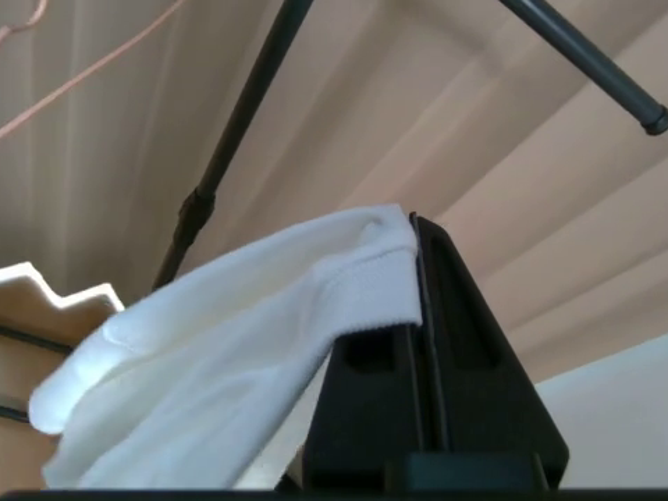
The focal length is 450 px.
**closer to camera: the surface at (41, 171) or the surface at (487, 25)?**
The surface at (487, 25).

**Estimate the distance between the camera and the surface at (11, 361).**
About 1088 millimeters.

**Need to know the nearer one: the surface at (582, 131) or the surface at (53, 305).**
The surface at (582, 131).

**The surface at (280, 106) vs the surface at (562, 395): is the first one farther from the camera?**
No.

